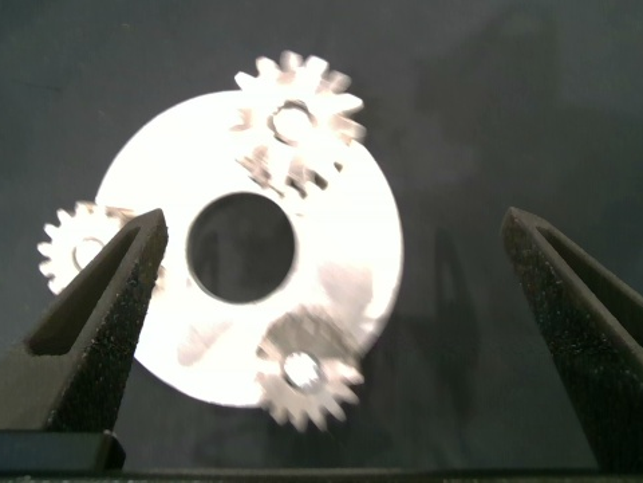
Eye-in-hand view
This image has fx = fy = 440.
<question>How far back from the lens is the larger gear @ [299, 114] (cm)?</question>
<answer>15.8</answer>
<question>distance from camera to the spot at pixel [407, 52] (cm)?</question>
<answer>19.5</answer>
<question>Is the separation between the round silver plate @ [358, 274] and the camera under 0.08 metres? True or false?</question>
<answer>False.</answer>
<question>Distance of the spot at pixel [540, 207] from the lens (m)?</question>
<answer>0.195</answer>
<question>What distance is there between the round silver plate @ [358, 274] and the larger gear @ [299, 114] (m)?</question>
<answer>0.071</answer>
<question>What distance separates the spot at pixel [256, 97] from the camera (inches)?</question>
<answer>6.2</answer>
